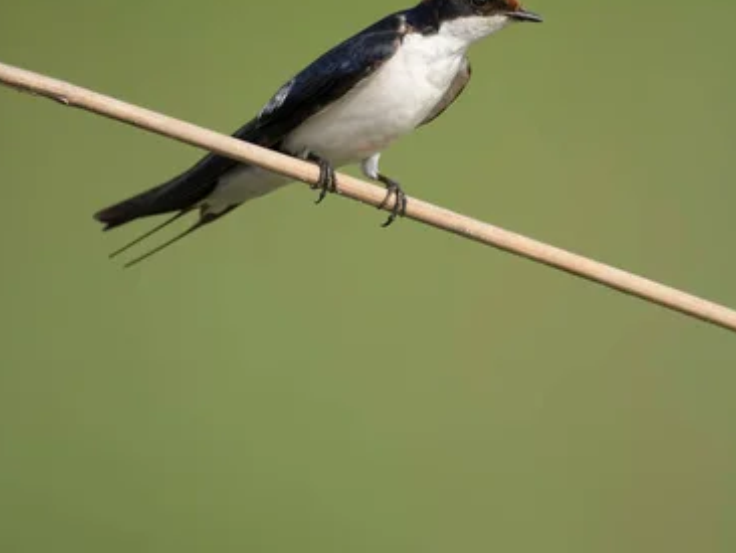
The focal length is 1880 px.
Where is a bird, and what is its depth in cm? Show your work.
Pixel: (340, 109)
Opposite edges: (111, 254), (517, 1)
Apparent span = sqrt((517 - 111)^2 + (254 - 1)^2) = 478 px
True span: about 12.9 cm
Depth = focal length * true span / apparent span = 1880 * 12.9 / 478 = 50.7 cm
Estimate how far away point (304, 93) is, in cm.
50.4
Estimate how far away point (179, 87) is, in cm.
66.1
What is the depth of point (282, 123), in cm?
51.2
